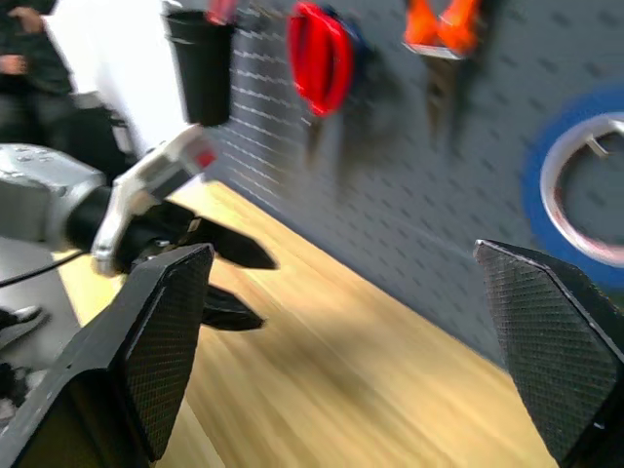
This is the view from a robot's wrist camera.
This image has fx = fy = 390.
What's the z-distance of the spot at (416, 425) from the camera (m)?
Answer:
0.319 m, roughly.
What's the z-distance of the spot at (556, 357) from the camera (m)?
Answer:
0.071 m, roughly.
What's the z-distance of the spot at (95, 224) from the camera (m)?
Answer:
0.275 m, roughly.
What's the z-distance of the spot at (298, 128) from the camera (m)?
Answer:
0.480 m, roughly.
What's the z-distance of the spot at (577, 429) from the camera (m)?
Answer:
0.065 m, roughly.
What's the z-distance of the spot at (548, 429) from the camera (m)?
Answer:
0.074 m, roughly.
